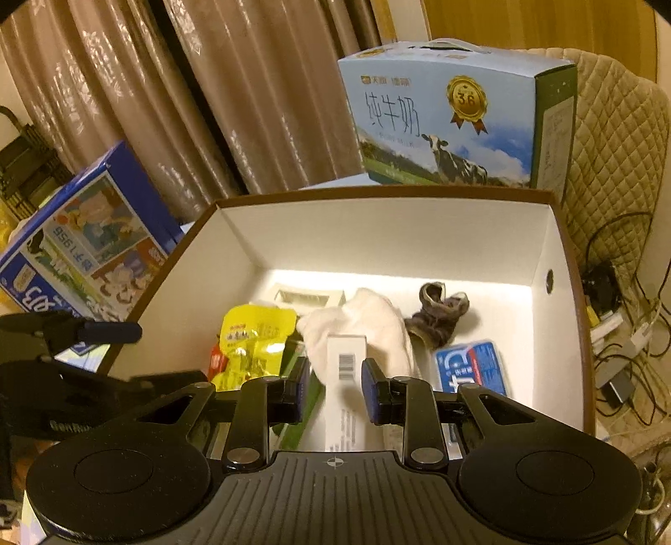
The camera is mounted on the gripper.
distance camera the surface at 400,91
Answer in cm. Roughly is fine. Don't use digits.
Thirty centimetres

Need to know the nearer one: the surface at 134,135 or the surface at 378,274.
The surface at 378,274

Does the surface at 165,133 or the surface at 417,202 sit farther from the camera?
The surface at 165,133

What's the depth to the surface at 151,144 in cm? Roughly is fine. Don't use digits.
One hundred twenty-two centimetres

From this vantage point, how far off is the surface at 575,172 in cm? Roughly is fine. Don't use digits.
Thirty-seven centimetres

